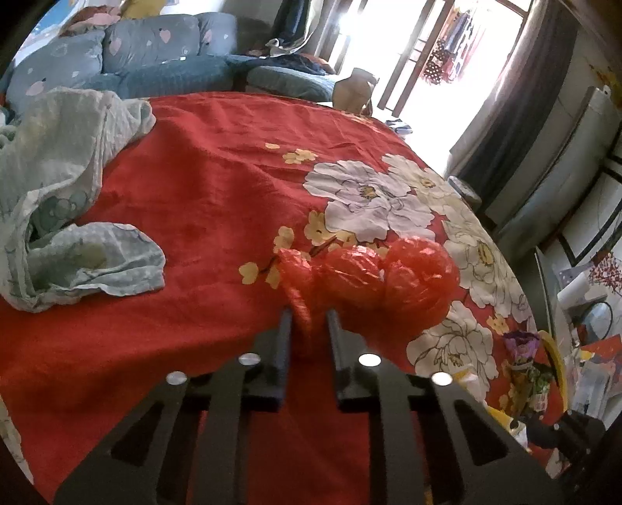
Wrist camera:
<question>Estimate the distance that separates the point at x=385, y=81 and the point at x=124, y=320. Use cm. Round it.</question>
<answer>258</answer>
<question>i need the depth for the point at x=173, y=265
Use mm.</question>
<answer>132</answer>
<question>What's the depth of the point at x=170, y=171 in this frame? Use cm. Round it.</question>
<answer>18</answer>
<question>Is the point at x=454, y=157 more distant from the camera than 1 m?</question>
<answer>Yes.</answer>
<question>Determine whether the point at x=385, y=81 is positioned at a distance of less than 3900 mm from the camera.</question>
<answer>Yes.</answer>
